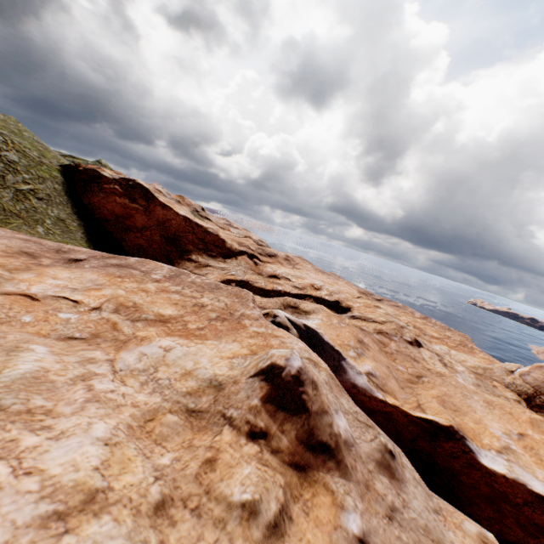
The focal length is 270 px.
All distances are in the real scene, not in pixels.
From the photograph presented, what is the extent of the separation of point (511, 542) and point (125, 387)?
2452 cm

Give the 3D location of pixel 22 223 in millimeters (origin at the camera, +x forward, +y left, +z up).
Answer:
(25797, 23661, 4635)

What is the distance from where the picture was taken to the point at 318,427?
1162cm

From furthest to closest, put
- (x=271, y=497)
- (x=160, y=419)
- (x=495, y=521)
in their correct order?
(x=495, y=521), (x=160, y=419), (x=271, y=497)

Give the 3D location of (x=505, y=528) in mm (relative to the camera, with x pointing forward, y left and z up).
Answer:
(16656, -14288, -15693)

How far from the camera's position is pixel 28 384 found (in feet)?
32.3

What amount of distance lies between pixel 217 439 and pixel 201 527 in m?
2.99

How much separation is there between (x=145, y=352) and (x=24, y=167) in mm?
30504

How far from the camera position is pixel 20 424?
27.1 ft

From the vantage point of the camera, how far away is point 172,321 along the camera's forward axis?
17.6 metres

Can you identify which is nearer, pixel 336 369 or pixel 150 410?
pixel 150 410

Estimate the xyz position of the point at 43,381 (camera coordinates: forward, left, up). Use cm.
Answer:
(1034, 867, -415)

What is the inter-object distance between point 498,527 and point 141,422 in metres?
22.5

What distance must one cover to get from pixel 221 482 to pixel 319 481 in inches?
149

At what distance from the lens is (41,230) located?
87.8 feet

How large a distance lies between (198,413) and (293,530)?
17.3 ft

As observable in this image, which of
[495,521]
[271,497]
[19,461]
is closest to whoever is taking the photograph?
[19,461]

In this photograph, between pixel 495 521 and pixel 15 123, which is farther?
pixel 15 123

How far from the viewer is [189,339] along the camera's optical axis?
1658 centimetres

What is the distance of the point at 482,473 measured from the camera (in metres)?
16.4

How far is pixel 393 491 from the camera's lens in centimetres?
1146

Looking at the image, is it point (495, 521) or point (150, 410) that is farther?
point (495, 521)

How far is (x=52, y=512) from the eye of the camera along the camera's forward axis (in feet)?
20.9
